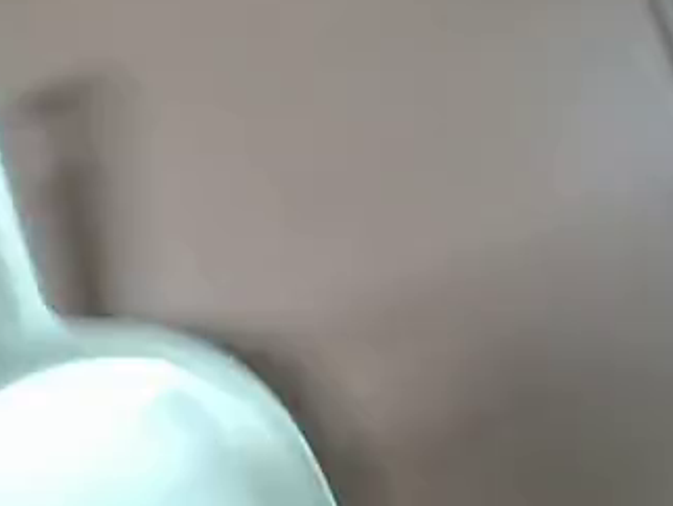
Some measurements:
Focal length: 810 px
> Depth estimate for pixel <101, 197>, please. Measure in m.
0.395 m
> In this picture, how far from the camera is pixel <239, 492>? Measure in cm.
38.5 cm
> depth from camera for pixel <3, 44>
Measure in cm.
39.8 cm
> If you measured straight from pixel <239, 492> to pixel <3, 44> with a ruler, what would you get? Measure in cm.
25.1 cm
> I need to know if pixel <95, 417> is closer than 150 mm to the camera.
no
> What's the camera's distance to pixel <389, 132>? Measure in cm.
41.5 cm
